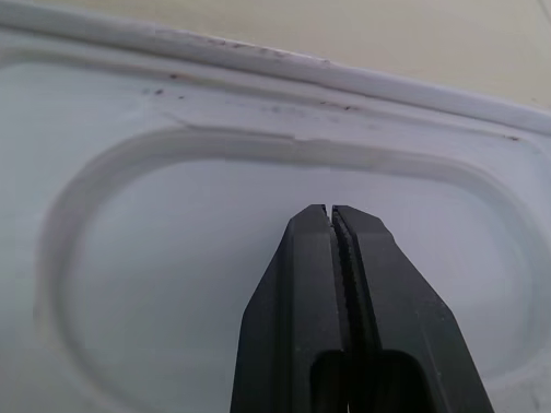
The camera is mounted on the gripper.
Estimate how far from the lens the spot at (543,393) is. Give it in cm. about 10.6 centimeters
If I drew a straight line from the spot at (543,393) to the spot at (75,18), how long would it be? Give it in cm. about 14.1 centimeters
the depth at the spot at (75,18)? Give it in cm. about 9.1 centimeters
